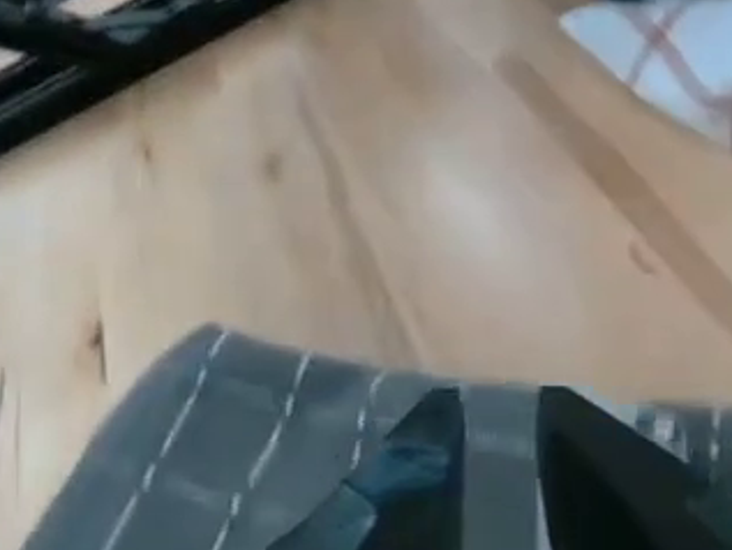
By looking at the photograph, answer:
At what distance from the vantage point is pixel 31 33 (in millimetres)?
469

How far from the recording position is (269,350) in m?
0.250

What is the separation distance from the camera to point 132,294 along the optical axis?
14.37 inches

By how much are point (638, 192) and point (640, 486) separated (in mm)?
231

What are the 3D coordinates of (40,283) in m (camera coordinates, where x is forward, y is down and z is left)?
(0.401, 0.005, 0.166)

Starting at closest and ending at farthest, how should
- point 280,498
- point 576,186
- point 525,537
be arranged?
point 525,537 < point 280,498 < point 576,186

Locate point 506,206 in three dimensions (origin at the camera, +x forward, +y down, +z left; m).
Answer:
(0.309, -0.028, -0.059)

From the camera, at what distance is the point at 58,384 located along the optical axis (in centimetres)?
34.5

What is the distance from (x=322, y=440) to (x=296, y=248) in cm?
13.0

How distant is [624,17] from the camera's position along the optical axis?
317 mm

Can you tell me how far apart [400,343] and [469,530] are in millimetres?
105

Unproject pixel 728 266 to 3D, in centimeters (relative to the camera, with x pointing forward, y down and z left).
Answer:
(25.0, -0.3, -12.5)

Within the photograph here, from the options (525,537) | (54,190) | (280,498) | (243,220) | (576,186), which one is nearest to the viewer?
(525,537)

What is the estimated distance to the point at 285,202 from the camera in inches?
14.42

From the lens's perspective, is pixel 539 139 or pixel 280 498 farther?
pixel 539 139

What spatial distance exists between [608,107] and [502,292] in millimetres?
104

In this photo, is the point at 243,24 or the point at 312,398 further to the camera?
the point at 243,24

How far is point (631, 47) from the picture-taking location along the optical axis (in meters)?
0.312

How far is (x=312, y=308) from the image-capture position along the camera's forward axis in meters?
0.314

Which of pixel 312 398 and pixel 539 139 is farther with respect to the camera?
pixel 539 139

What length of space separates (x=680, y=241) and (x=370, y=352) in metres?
0.121

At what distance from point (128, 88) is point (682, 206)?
0.364 meters

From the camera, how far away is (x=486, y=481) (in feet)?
0.623
